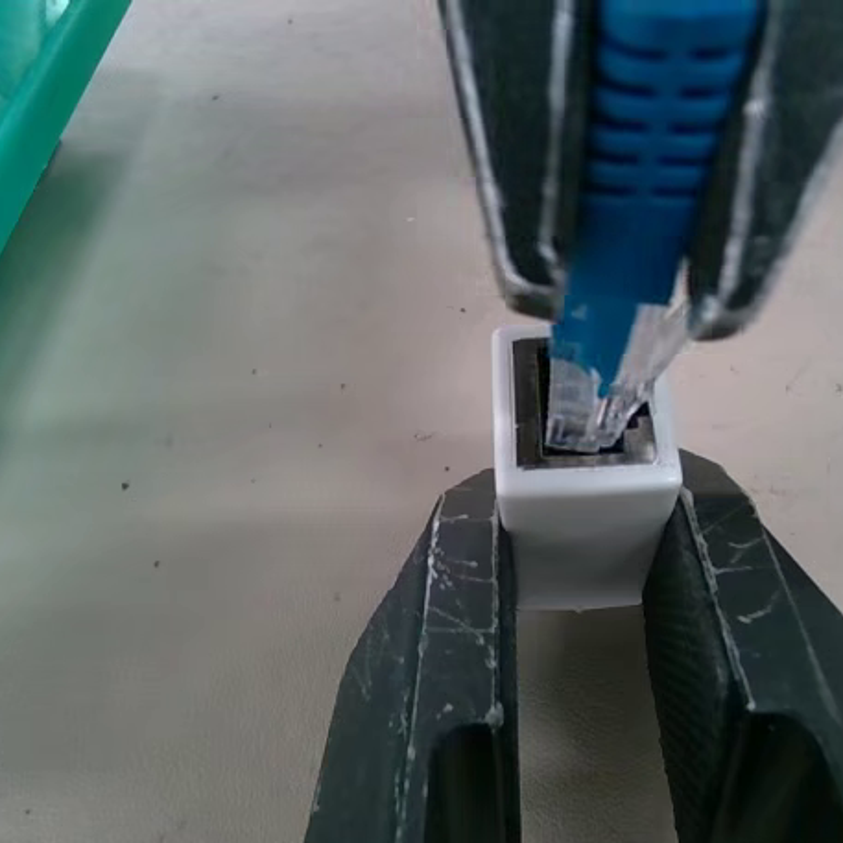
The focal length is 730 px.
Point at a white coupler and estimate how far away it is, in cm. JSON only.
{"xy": [585, 506], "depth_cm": 7.5}
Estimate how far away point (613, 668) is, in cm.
9.2
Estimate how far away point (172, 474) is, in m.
0.115
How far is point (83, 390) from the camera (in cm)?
12.4
